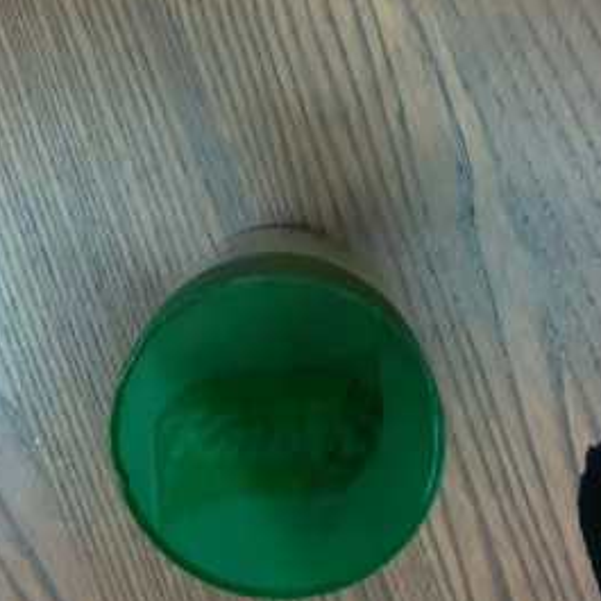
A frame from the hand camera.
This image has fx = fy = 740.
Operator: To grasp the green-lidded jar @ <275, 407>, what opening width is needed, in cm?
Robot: 6.5 centimeters
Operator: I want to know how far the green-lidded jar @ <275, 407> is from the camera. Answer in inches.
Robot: 5.5 inches
